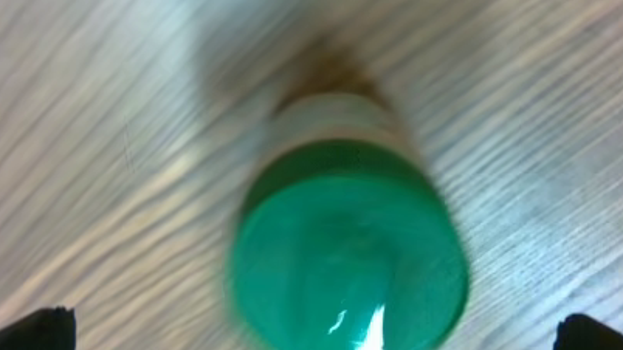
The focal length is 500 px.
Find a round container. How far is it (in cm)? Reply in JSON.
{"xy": [349, 270], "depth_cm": 12.5}
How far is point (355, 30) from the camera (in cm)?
19.1
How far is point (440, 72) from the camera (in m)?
0.20
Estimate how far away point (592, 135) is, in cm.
20.5
